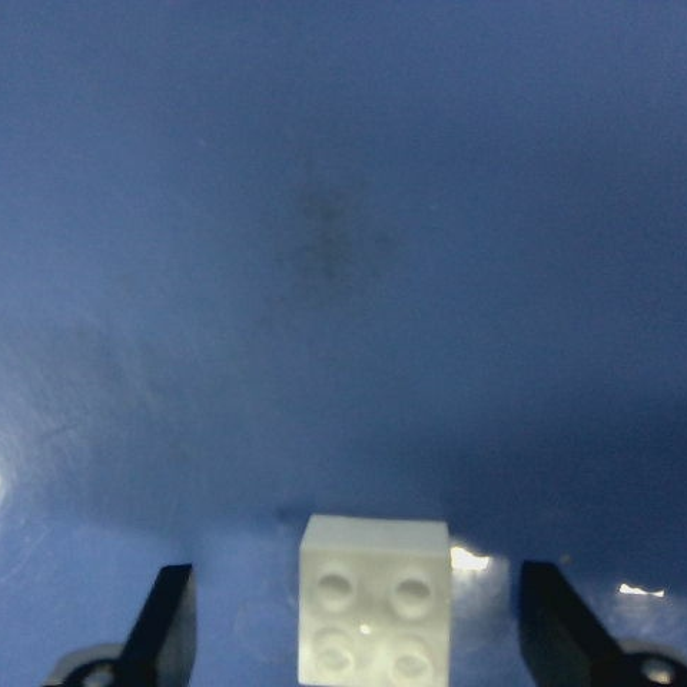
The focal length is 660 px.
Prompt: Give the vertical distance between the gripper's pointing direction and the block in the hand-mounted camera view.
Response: The gripper's vertical error to the block, expressed in its own frame, is 0.2 inches up.

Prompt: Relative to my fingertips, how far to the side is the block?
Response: Laterally, the block lies away from the gripper tips by 0.1 inches to the right.

